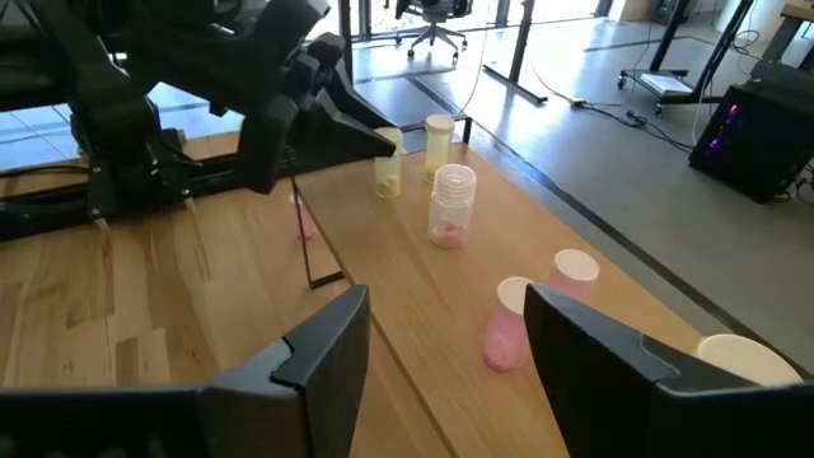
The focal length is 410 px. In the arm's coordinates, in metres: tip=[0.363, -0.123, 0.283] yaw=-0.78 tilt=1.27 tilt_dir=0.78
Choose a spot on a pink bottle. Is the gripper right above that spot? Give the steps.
Pink bottle: pixel (506, 337)
Where the gripper would land: below the image
Error right in the image: about 0.048 m
Error up in the image: about 0.076 m
Image right, in the arm's axes = (cos(yaw), sin(yaw)) = (cos(-0.78), sin(-0.78)) = (0.711, -0.703)
Image up, in the arm's axes = (-sin(yaw), cos(yaw)) = (0.703, 0.711)
Move = error right * image right + error up * image up = 0.048 * (0.711, -0.703) + 0.076 * (0.703, 0.711) = (0.088, 0.020) m
Goal = tip + move = (0.363, -0.123) + (0.088, 0.020) = (0.451, -0.103) m
Length of the move = sqrt(0.088^2 + 0.020^2) = 0.090 m
Lined up (within 0.02 m)? 0.090 >= 0.02, so no
